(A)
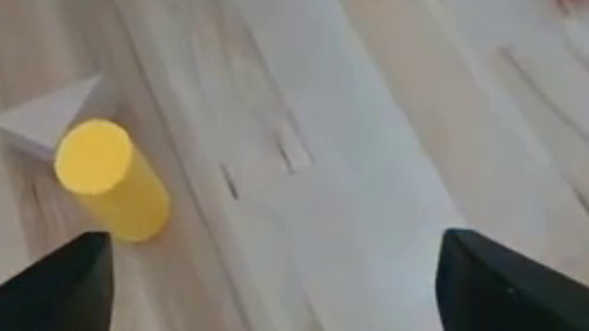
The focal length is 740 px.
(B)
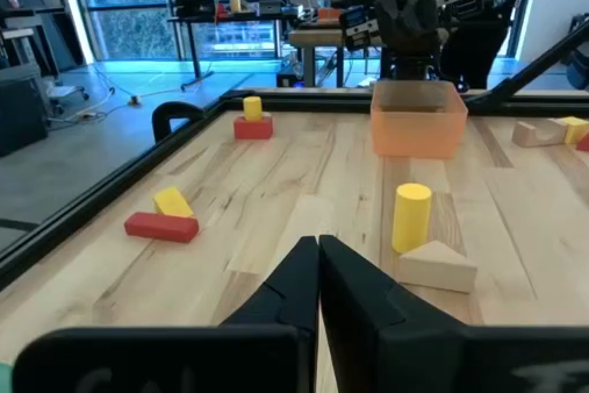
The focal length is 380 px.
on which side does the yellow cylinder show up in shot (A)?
left
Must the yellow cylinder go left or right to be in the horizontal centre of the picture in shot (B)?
left
